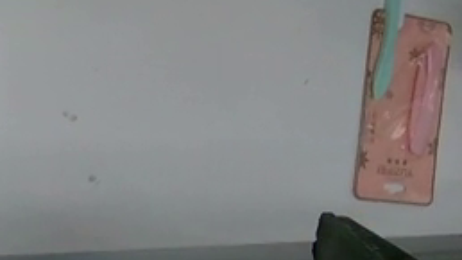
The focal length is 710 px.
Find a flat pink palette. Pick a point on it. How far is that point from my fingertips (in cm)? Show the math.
Where the fingertips would meet: at (121, 223), depth ≈ 14.9 cm
Flat pink palette: at (405, 108), depth ≈ 50.4 cm
Forward = object depth - fingertip depth = 50.4 - 14.9 = 35.5 cm
Right of the fingertips ≈ 18.9 cm
Down from the fingertips ≈ -4.3 cm
Total distance = √(forward² + right² + down²) = √(35.5² + 18.9² + (-4.3)²) = 40.4 cm
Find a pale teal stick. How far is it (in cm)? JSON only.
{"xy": [393, 33], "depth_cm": 49.5}
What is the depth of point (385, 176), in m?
0.50
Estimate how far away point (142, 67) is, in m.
0.44
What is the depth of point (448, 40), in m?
0.51
